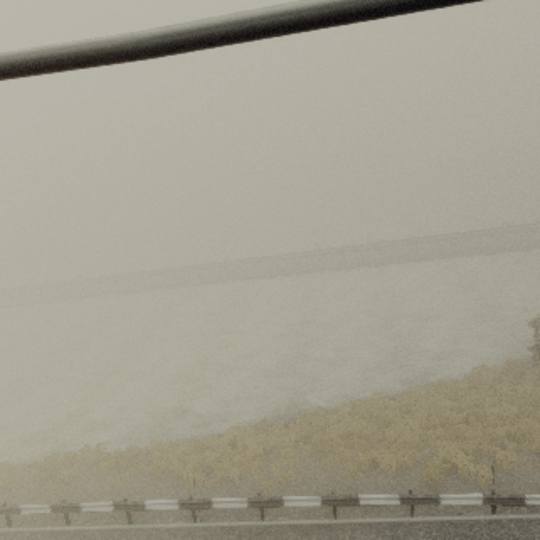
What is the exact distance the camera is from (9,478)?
18802mm

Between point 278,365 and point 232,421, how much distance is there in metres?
5.76

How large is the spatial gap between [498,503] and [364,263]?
2912 centimetres

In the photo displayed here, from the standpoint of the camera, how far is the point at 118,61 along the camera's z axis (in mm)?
1451

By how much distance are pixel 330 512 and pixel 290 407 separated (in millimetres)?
7033

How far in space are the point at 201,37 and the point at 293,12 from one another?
25 cm

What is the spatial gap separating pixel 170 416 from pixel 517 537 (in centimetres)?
1393

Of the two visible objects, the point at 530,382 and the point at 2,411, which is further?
the point at 2,411

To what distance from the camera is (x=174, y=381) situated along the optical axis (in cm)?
2749

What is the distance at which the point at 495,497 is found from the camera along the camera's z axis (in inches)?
581

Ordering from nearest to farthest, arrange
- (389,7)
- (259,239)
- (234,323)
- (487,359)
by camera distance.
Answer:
(389,7) → (487,359) → (234,323) → (259,239)

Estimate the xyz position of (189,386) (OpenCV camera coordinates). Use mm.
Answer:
(-4158, 5684, 26648)

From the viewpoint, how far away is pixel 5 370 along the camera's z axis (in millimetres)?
32329

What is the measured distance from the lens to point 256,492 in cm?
1721

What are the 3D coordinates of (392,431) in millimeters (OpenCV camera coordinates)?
(3938, 5353, 19065)

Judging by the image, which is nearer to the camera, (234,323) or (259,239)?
(234,323)

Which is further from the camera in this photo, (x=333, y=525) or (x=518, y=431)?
(x=518, y=431)

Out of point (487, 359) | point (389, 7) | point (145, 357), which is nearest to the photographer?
point (389, 7)

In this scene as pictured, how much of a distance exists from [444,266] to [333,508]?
93.2 feet
